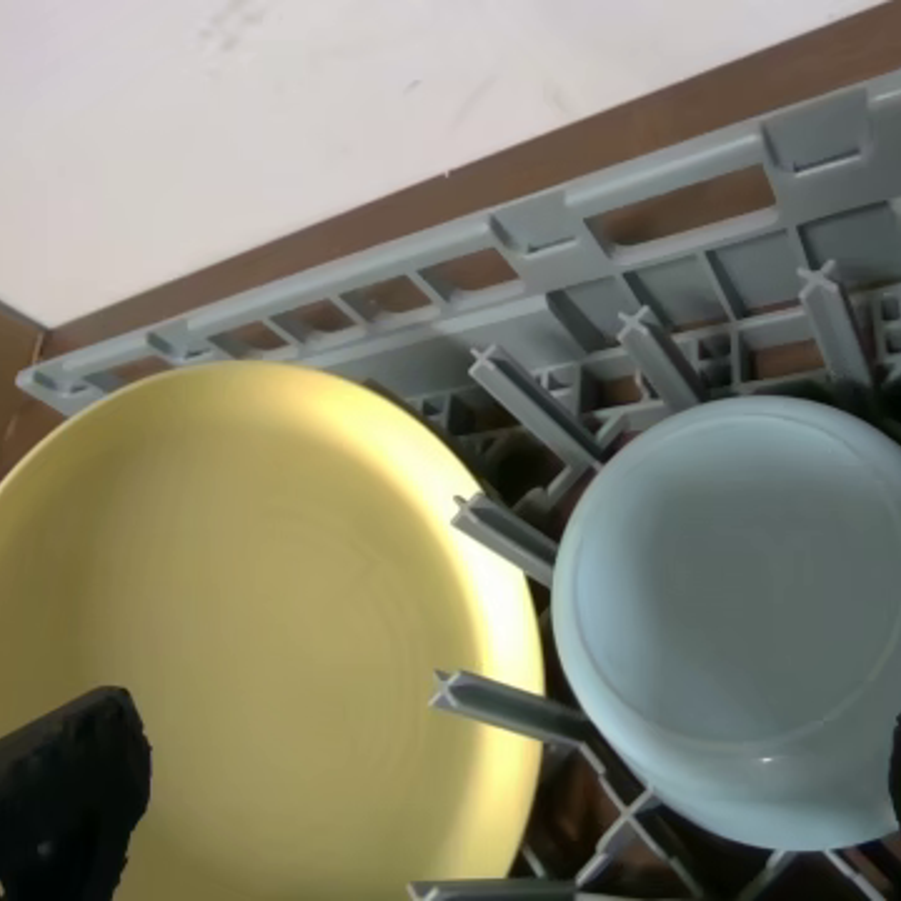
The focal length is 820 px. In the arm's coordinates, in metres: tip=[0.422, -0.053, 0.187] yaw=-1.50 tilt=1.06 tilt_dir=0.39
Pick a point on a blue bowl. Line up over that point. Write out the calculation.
Blue bowl: at (779, 614)
Going straight down, the gripper lands at: (737, 821)
Gap right in the picture ≈ 0.017 m
Gap up in the picture ≈ 0.042 m
Picture right, in the arm's axes = (cos(yaw), sin(yaw)) = (cos(-1.50), sin(-1.50)) = (0.071, -0.997)
Picture up, in the arm's axes = (-sin(yaw), cos(yaw)) = (0.997, 0.071)
Move = gap right × picture right + gap up × picture up = 0.017 × (0.071, -0.997) + 0.042 × (0.997, 0.071) = (0.043, -0.014) m
Target = tip + move = (0.422, -0.053) + (0.043, -0.014) = (0.465, -0.067) m
Length of the move = √(0.043² + (-0.014)²) = 0.045 m
Lined up already (within 0.02 m)? 0.045 ≥ 0.02, so no
